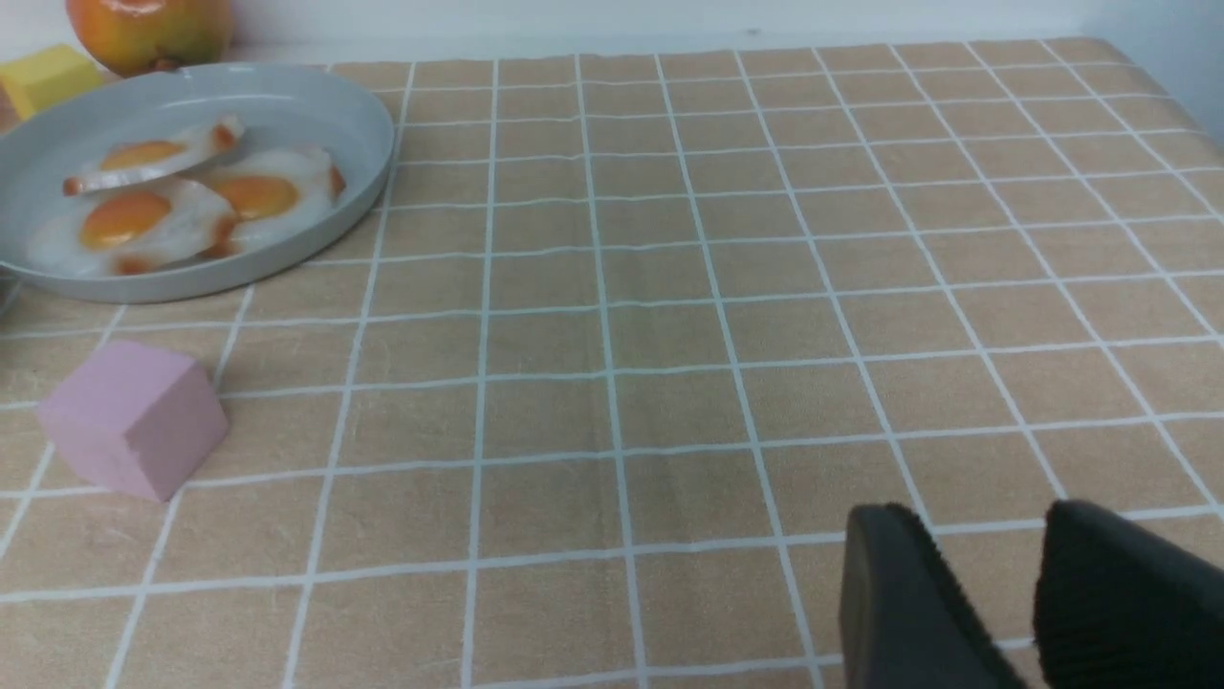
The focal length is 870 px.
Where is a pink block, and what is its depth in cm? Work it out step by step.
Location: (134, 422)
Opposite edges: (80, 476), (195, 361)
Apparent size = sqrt((195 - 80)**2 + (476 - 361)**2) = 163 px
Physical size ~ 5.3 cm
Depth = focal length * physical size / apparent size = 870 * 5.3 / 163 = 28.3 cm
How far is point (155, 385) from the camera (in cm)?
27.0
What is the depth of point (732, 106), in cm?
46.9
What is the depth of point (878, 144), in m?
0.439
